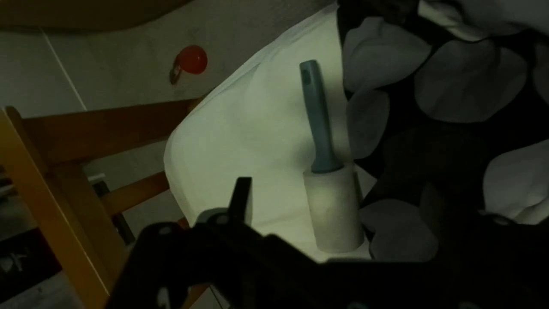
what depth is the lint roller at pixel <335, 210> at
Approximately 0.378 meters.
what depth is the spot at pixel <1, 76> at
Approximately 1.278 meters.
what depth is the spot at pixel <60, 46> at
Approximately 1.503 meters.
